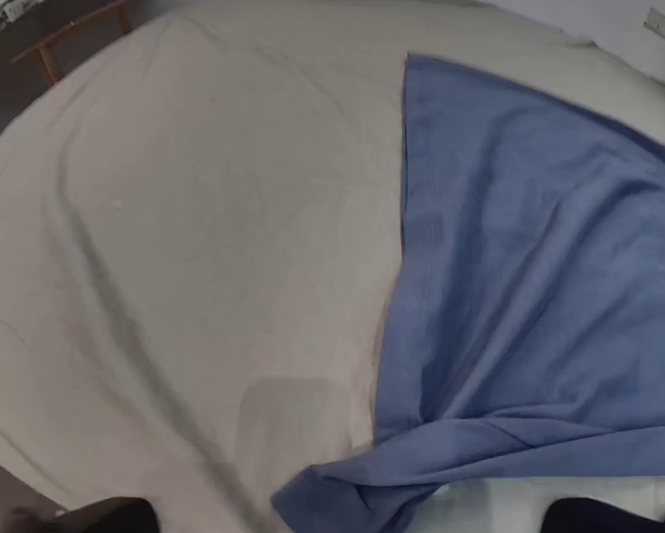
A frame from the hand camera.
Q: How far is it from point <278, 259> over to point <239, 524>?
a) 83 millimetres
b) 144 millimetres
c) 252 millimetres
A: b) 144 millimetres
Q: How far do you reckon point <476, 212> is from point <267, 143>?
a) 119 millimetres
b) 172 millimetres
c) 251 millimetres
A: b) 172 millimetres
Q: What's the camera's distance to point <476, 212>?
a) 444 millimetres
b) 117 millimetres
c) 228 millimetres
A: c) 228 millimetres
